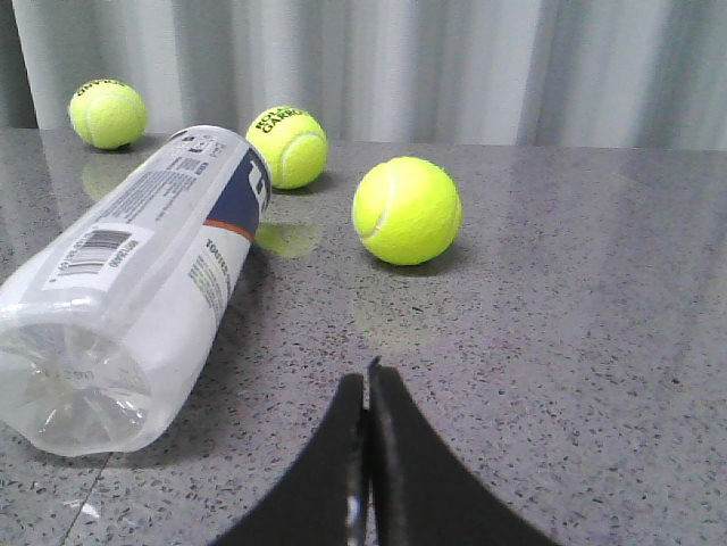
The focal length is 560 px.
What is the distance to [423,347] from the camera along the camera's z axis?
10.73 inches

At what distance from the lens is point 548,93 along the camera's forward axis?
0.633 m

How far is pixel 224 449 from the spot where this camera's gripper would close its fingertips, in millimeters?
117

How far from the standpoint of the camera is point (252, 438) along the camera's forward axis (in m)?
0.217

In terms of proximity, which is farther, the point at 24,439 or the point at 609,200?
the point at 609,200

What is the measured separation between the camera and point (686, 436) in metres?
0.226

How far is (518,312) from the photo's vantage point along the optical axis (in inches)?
12.00

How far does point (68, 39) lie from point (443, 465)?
66.8 centimetres

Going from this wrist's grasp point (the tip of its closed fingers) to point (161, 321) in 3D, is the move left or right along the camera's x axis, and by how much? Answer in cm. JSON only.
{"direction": "left", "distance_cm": 7.1}

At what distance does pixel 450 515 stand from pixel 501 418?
175mm

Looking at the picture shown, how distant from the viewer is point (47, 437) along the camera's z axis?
0.655 ft

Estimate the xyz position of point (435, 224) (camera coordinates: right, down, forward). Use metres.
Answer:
(0.044, -0.020, 0.324)

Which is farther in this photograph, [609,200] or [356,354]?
[609,200]

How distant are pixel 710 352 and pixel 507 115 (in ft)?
1.334

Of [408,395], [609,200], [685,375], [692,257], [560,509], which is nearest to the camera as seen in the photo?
[408,395]

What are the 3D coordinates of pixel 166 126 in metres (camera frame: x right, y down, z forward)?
(-0.220, -0.151, 0.639)

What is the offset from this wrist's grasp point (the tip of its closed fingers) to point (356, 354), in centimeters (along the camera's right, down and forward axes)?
(-0.5, 1.3, 15.0)

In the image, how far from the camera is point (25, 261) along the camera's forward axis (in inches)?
13.55

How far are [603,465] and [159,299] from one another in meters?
0.173

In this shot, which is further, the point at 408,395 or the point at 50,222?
the point at 50,222

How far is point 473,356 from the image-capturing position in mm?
267

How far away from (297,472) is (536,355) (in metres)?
0.215

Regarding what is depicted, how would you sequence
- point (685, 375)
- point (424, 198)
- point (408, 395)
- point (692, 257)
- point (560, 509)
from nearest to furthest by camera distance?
point (408, 395)
point (560, 509)
point (685, 375)
point (424, 198)
point (692, 257)

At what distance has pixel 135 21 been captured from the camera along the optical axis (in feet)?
1.937

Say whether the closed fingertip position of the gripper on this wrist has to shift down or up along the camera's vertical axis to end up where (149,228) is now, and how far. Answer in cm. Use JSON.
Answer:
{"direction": "up", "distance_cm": 4.4}

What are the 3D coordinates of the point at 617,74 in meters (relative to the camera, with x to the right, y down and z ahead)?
(0.280, -0.202, 0.615)

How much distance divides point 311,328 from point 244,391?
5.5cm
